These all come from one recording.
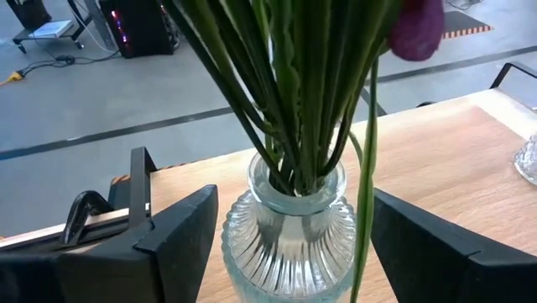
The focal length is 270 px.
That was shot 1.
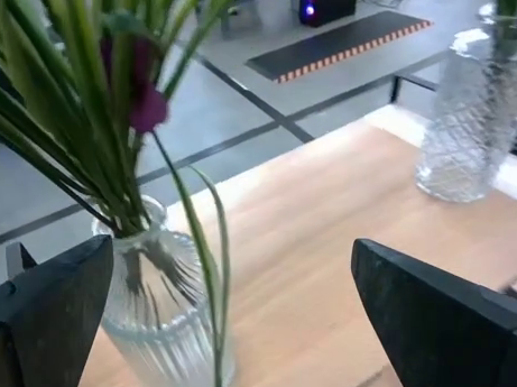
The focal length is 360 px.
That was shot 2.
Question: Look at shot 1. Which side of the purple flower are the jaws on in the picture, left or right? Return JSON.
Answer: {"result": "left"}

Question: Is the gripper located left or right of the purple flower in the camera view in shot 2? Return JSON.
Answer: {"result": "right"}

